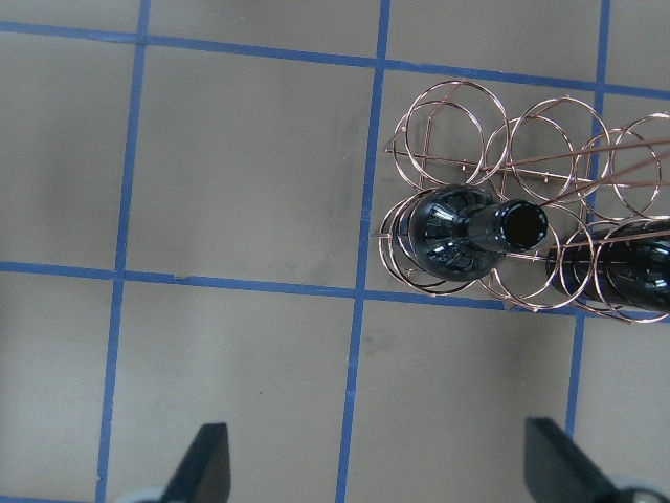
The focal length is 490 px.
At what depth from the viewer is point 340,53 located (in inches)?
19.71

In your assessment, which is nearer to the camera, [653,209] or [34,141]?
[34,141]

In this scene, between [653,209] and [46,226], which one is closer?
[46,226]

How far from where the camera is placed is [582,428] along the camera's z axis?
1.712 ft

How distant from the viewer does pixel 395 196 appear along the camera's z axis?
506 mm

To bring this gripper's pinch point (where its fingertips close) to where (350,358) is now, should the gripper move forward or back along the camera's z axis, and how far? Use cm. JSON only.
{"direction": "forward", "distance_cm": 34.6}

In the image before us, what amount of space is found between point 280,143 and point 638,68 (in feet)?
1.280

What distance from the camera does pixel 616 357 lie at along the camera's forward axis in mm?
522

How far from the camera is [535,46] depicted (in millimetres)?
512

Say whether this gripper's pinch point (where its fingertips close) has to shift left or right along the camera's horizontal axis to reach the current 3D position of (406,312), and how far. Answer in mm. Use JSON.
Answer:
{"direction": "right", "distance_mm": 61}

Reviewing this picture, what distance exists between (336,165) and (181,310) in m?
0.218

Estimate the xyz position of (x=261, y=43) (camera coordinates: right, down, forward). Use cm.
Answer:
(-7.7, -21.2, 49.6)

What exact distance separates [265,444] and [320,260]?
0.653 feet

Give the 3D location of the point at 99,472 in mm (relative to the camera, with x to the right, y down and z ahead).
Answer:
(-242, 225, 495)

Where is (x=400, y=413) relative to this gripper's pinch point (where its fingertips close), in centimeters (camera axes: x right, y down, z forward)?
(5.4, 11.2, 35.0)

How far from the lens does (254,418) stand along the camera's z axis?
0.502 metres

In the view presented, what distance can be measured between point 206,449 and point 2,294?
1.543 ft

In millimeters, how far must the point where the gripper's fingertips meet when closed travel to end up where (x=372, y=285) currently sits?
348

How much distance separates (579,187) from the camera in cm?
51.5

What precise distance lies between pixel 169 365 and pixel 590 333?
1.458 feet

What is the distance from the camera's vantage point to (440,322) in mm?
511

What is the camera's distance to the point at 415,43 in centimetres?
50.5

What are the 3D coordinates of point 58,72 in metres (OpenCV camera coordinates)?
(-0.280, -0.179, 0.485)

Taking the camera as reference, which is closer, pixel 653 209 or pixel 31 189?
pixel 31 189

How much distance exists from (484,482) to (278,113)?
443 mm
